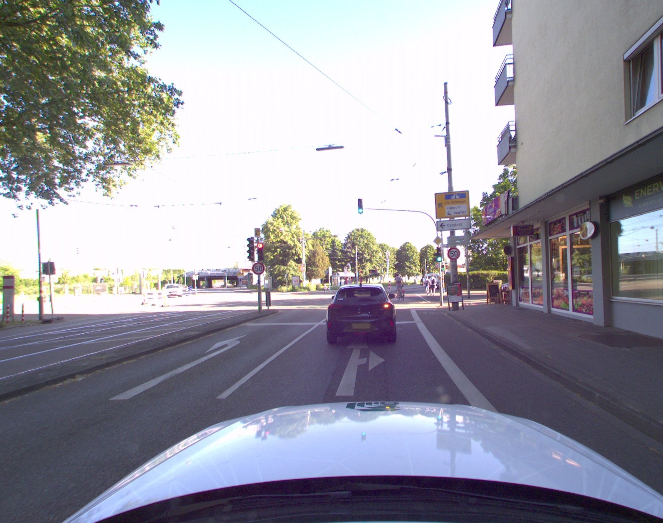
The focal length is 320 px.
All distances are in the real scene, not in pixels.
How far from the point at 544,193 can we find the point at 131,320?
16.9 meters

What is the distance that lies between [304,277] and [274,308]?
1383 inches

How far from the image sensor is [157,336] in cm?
1014

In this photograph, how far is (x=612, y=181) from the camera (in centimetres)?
619

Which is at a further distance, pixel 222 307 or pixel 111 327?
pixel 222 307

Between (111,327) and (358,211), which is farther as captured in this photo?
(358,211)

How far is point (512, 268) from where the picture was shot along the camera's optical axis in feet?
43.3

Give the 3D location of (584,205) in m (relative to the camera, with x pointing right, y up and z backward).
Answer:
(6.83, 1.51, -8.04)

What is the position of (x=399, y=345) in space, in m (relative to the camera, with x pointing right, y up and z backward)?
(1.59, -1.91, -7.19)

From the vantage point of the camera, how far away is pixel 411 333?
8.79m

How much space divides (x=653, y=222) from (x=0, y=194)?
31621mm

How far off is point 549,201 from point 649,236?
2226mm

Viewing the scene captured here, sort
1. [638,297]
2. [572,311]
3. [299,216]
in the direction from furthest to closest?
[299,216] > [572,311] > [638,297]

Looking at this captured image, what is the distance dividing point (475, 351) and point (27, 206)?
943 inches

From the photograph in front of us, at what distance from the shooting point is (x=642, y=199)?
237 inches

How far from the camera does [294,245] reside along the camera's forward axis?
5718cm

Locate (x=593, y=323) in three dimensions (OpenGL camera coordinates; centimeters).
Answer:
(660, -154, -734)

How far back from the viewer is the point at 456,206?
14.4 meters

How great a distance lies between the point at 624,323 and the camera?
259 inches

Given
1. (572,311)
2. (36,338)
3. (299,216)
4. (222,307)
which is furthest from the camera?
(299,216)

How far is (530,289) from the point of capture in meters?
11.7

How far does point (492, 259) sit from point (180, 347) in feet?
112

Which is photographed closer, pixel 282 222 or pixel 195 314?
pixel 195 314
